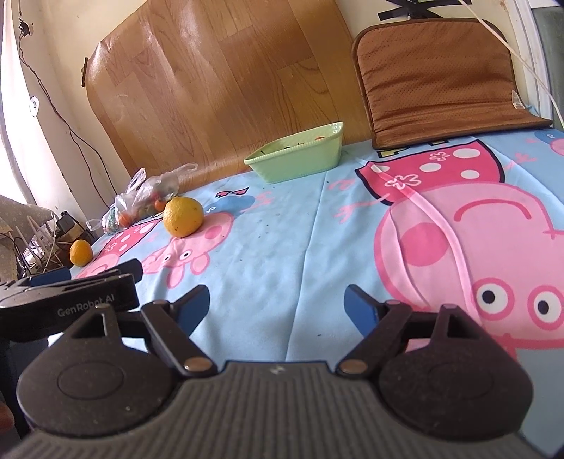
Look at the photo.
What distance is point column 246, row 79 from the camera at, in cm? Roughly is fine. Number only. 51
For this image, determine the depth of point column 338, row 63. (in cm) Roughly is fine. Number only. 45
Which of point column 385, row 48 or point column 318, row 310 is the shorter distance from the camera? point column 318, row 310
How far off is point column 167, row 197 from whoever took this picture, in cm? Roughly is fine. Number only. 62
depth from camera for point column 403, row 241
(in cm) Roughly is fine. Number only. 20
